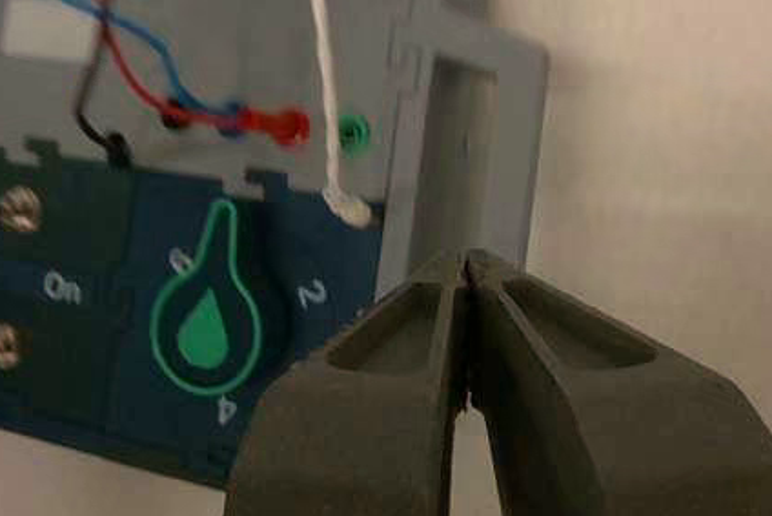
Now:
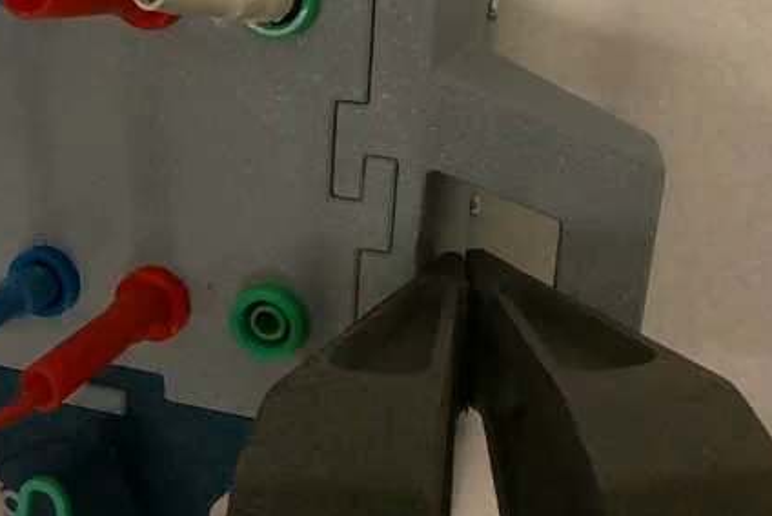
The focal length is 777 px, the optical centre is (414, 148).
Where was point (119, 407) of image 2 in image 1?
[260, 196]
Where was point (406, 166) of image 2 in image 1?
[426, 51]
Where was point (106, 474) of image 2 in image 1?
[251, 221]
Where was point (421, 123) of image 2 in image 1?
[433, 29]
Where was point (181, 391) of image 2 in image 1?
[296, 184]
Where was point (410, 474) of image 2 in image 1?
on the gripper
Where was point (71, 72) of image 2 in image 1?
[268, 11]
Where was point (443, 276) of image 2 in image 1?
on the gripper
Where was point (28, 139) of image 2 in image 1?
[239, 46]
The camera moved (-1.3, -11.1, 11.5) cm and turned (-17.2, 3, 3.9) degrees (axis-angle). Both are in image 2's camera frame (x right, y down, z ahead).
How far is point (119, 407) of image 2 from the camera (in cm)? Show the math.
In image 1: (260, 196)
Lens distortion: small
Corrected for the turn = (260, 196) rotated by (17.2, -3, -3.9) degrees = (208, -29)
Parallax in y = -29 - 407 = -436 px
Pixels from centre = -29 - 148 = -177 px
Depth = (focal length · move down - pixels from centre · move ahead) / parallax = (777 · (-11.1) - (-177) · 11.5) / (-436) = (-8624.7 - (-2035.5)) / (-436) = -6589.2 / (-436) = 15.1 cm
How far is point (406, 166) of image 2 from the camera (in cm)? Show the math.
In image 1: (426, 51)
Lens distortion: small
Corrected for the turn = (426, 51) rotated by (17.2, -3, -3.9) degrees = (369, -202)
Parallax in y = -202 - 166 = -368 px
Pixels from centre = -202 - 148 = -350 px
Depth = (focal length · move down - pixels from centre · move ahead) / parallax = (777 · (-11.1) - (-350) · 11.5) / (-368) = (-8624.7 - (-4025)) / (-368) = -4599.7 / (-368) = 12.5 cm
